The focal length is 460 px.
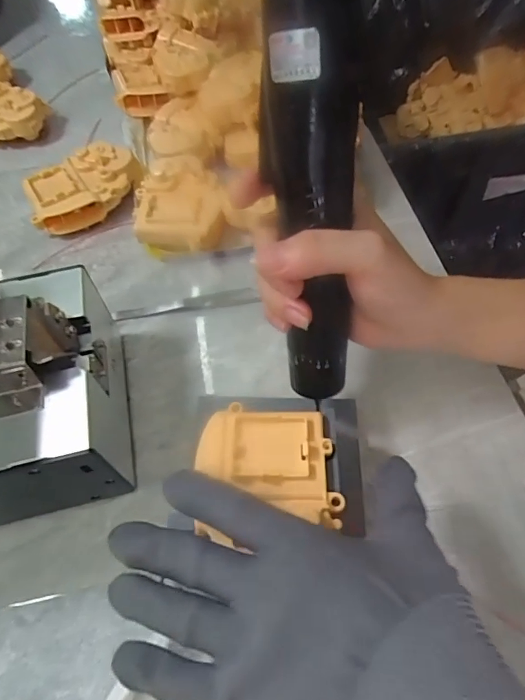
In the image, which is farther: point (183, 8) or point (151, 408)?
point (183, 8)

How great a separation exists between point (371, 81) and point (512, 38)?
264 mm

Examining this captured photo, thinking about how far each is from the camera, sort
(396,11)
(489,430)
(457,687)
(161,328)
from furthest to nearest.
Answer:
(396,11)
(161,328)
(489,430)
(457,687)

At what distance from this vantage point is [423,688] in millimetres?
141

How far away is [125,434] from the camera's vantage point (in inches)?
12.14

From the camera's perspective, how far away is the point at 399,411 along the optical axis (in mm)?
315

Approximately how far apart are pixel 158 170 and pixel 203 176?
40mm

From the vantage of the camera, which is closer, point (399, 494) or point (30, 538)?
point (399, 494)

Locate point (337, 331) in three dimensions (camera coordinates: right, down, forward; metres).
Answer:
(0.042, -0.010, 0.254)

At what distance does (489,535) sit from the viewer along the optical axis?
0.902 ft

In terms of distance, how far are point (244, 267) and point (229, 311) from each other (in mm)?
47

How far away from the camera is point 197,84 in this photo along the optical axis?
0.454 metres

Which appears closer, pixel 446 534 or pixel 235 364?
pixel 446 534

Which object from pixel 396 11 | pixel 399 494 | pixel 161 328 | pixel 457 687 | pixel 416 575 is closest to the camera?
pixel 457 687

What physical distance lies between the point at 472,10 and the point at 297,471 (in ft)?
3.216

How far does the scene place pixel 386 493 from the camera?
21.7 centimetres

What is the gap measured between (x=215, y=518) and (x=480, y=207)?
699 millimetres

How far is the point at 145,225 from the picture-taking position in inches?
14.51

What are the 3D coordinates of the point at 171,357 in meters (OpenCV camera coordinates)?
(-0.069, 0.005, 0.346)

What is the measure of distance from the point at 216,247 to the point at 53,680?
1.001 feet

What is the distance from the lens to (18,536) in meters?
0.282

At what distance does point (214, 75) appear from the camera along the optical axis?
1.474 feet

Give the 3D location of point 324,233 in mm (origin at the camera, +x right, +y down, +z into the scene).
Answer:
(28, -53, 209)
